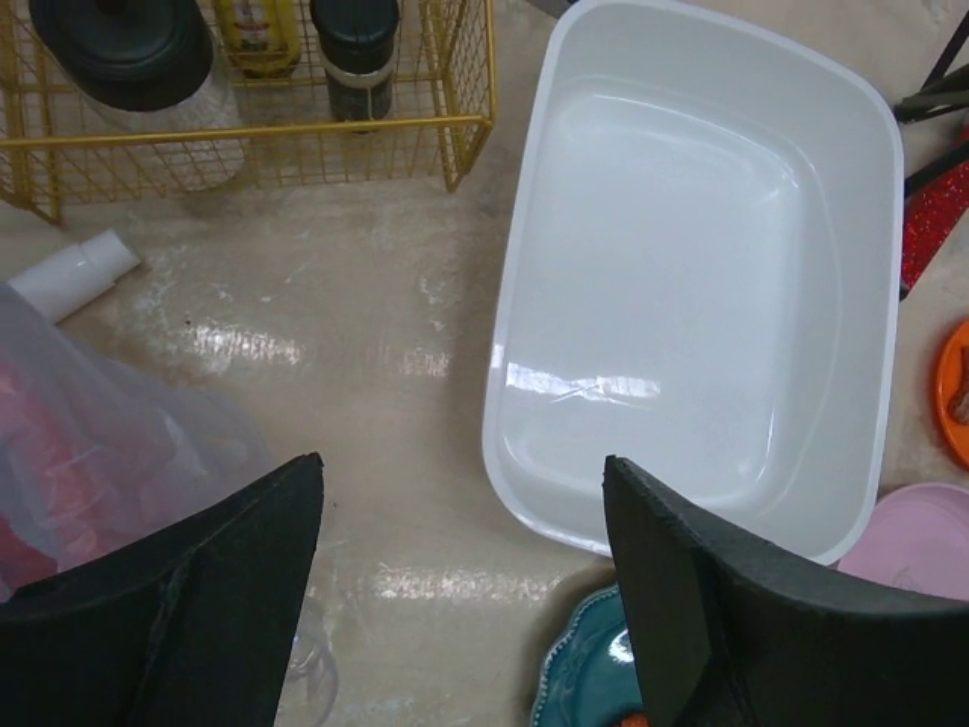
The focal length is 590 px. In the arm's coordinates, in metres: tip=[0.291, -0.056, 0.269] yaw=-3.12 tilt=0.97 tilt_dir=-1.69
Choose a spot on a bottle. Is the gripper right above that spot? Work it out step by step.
Bottle: pixel (261, 31)
Where the gripper would land: (396, 446)
Gap right in the picture ≈ -0.084 m
Gap up in the picture ≈ 0.225 m
Picture right, in the arm's axes = (cos(yaw), sin(yaw)) = (cos(-3.12), sin(-3.12)) = (-1.000, -0.022)
Picture up, in the arm's axes = (-sin(yaw), cos(yaw)) = (0.022, -1.000)
Move = gap right · picture right + gap up · picture up = -0.084 · (-1.000, -0.022) + 0.225 · (0.022, -1.000) = (0.089, -0.223) m
Target = tip + move = (0.291, -0.056) + (0.089, -0.223) = (0.380, -0.279) m
Distance to move = √(0.089² + (-0.223)²) = 0.240 m
Lined up (within 0.02 m)? 0.240 ≥ 0.02, so no
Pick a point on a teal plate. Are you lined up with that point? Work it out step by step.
Teal plate: pixel (586, 685)
Where the gripper would land: (396, 446)
Gap right in the picture ≈ 0.132 m
Gap up in the picture ≈ -0.164 m
Picture right, in the arm's axes = (cos(yaw), sin(yaw)) = (cos(-3.12), sin(-3.12)) = (-1.000, -0.022)
Picture up, in the arm's axes = (-sin(yaw), cos(yaw)) = (0.022, -1.000)
Move = gap right · picture right + gap up · picture up = 0.132 · (-1.000, -0.022) + (-0.164) · (0.022, -1.000) = (-0.136, 0.161) m
Target = tip + move = (0.291, -0.056) + (-0.136, 0.161) = (0.155, 0.105) m
Distance to move = √((-0.136)² + 0.161²) = 0.211 m
Lined up (within 0.02 m)? 0.211 ≥ 0.02, so no
